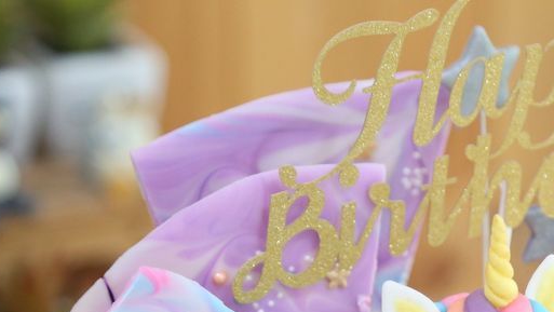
> Given 40 cm, is the purple marbled shard at (282, 310) nearer the camera than that? Answer in JSON.
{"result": false}
> Given 40 cm, is the spot at (244, 7) nearer the camera than that? Answer in JSON.
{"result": false}
> Given 30 cm, is the spot at (329, 227) nearer the camera than that? Answer in JSON.
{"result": false}
> Given 47 cm, is the spot at (15, 232) nearer the camera than that? Answer in JSON.
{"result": false}
> Given 60 cm, is the spot at (325, 60) nearer the camera than that? Answer in JSON.
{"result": false}
> How far apart are the purple marbled shard at (282, 310) and the spot at (244, 7) in real space, point to point (centimeters)? Answer in JSON.
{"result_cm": 33.4}
